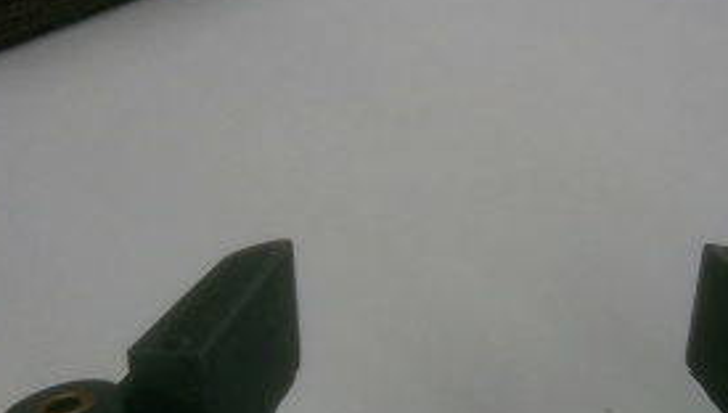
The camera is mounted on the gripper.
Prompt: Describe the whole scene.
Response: A plain whitish-grey surface fills most of the view, with nothing between the open gripper fingers. The dark fingers come in from the lower left and the right edge, and a round part with a brass-coloured ring sits at the bottom left. A dark strip of something cuts across the top left corner.

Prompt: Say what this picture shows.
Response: Two dark gripper fingers are held open over a plain, pale surface, with a dark object partly visible in the top left corner.

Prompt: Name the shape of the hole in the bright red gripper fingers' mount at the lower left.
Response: Round, but the gripper is dark, not red.

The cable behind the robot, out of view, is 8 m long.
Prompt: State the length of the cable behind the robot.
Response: 8 m

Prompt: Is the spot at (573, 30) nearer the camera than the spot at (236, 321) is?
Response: no

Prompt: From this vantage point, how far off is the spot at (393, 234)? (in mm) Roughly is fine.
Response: around 246 millimeters

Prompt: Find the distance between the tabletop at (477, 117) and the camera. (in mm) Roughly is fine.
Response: around 295 millimeters

